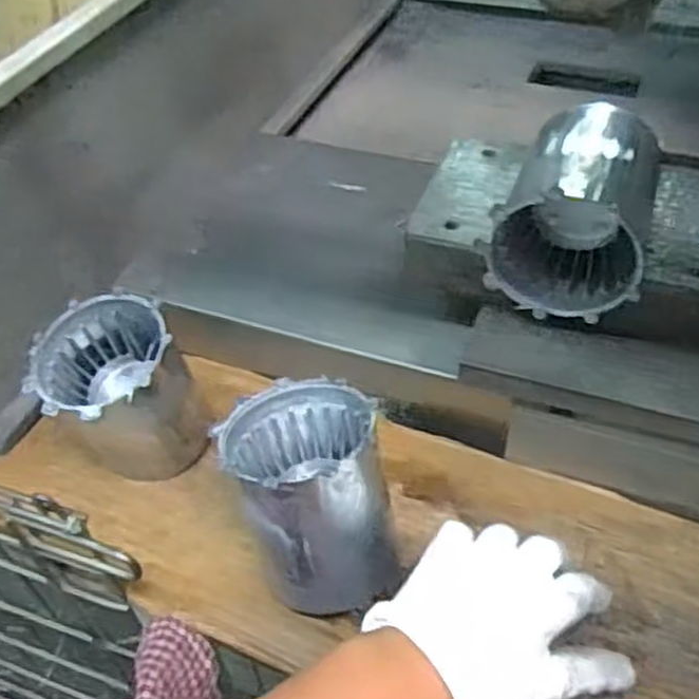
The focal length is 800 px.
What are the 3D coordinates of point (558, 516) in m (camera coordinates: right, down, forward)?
(0.141, 0.113, 0.548)

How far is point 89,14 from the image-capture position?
24.27 inches

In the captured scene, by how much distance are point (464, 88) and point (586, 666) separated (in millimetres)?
843

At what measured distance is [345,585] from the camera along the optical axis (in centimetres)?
47.7

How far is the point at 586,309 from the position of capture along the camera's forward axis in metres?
0.52

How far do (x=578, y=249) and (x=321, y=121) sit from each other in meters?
0.55

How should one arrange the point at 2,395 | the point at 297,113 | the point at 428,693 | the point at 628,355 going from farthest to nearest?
1. the point at 297,113
2. the point at 2,395
3. the point at 628,355
4. the point at 428,693

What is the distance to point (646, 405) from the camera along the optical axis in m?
0.51

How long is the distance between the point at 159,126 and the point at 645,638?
1.931 feet

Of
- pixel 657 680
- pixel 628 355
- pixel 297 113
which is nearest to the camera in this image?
pixel 657 680

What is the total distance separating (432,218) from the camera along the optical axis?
555 millimetres

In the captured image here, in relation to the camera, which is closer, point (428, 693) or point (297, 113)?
point (428, 693)

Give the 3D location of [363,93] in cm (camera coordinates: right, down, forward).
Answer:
(1.9, -34.5, 108.0)

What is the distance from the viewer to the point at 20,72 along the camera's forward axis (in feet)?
1.84

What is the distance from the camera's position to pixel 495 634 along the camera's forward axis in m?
0.42

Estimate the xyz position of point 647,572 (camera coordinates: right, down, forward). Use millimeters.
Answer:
(191, 143, 519)

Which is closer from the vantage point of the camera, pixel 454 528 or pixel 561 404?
pixel 454 528

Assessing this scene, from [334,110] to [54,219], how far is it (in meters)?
0.48

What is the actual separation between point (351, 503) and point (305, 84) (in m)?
0.71

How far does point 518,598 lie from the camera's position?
0.44 meters

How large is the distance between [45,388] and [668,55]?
918 mm

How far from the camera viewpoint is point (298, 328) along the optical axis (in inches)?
25.35

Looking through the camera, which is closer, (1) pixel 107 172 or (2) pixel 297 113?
(1) pixel 107 172
